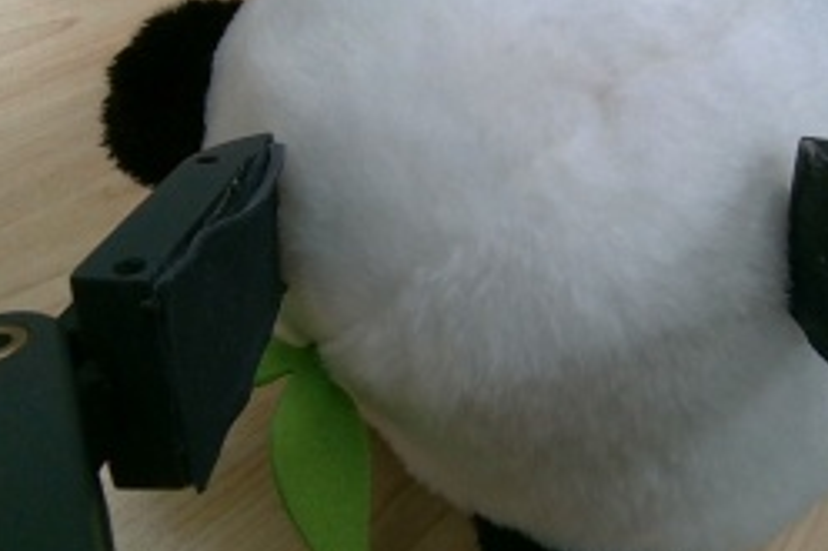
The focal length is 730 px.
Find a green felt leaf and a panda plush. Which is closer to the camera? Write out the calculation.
Green felt leaf: at (315, 432), depth ≈ 15.6 cm
Panda plush: at (542, 48), depth ≈ 9.7 cm
Depths: 9.7 < 15.6
Closer to the camera: panda plush
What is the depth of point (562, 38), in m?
0.097
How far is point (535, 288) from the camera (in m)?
0.094
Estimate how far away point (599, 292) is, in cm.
9.4
